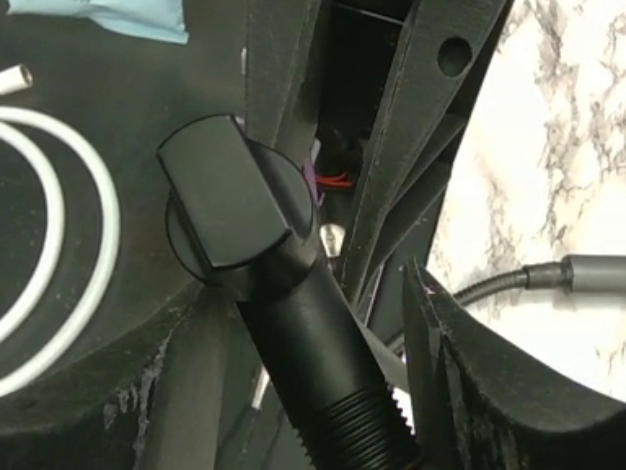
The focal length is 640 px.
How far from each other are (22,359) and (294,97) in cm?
45.9

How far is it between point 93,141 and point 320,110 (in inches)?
17.50

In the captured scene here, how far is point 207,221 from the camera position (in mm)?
106

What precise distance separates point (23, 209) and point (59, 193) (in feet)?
0.12

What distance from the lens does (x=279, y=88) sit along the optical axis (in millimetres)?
159

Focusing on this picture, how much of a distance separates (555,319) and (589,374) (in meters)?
0.05

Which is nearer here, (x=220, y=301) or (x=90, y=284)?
(x=220, y=301)

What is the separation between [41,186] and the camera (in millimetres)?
587

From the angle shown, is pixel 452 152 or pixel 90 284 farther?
pixel 90 284

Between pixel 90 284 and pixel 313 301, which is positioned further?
pixel 90 284

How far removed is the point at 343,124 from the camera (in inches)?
8.47

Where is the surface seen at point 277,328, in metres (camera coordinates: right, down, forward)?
(-0.006, 0.017, 0.118)

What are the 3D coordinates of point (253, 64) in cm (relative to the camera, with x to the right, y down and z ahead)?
(-1.5, -4.3, 15.9)

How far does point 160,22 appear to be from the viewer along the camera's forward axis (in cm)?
61.5

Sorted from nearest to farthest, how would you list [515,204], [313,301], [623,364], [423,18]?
[313,301], [423,18], [623,364], [515,204]

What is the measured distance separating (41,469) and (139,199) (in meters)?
0.55

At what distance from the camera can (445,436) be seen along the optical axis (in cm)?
4.2

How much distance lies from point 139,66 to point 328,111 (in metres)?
0.46

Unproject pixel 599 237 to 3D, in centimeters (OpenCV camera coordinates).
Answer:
(23.9, 0.2, 52.3)

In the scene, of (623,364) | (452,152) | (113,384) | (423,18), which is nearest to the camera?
(113,384)

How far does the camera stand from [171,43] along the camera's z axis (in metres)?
0.63

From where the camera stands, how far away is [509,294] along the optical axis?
1.691ft

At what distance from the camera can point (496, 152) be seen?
558 millimetres
